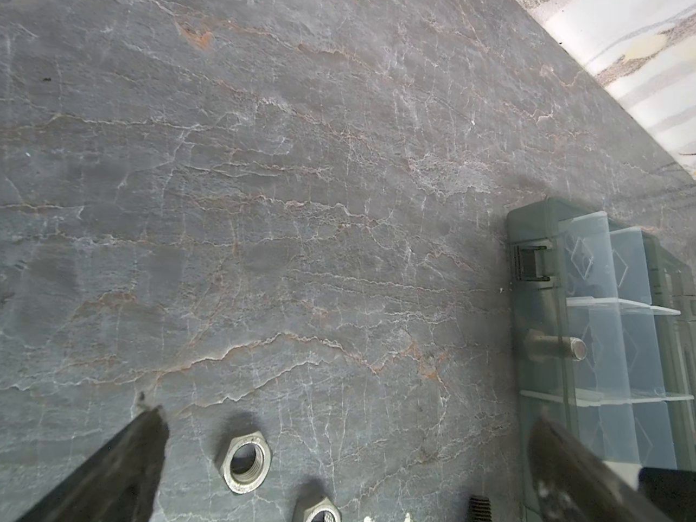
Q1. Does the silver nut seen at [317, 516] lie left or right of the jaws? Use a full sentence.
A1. Relative to the end effector, the silver nut seen at [317, 516] falls on the left.

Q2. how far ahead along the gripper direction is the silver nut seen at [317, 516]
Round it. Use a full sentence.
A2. Measured along the approach axis, the fingertips are short of the silver nut seen at [317, 516] by 0.05m.

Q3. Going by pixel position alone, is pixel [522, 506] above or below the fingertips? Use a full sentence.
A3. In the photo, pixel [522, 506] is below the fingertips.

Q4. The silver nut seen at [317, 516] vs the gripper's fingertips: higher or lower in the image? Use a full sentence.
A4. The silver nut seen at [317, 516] is lower in the image.

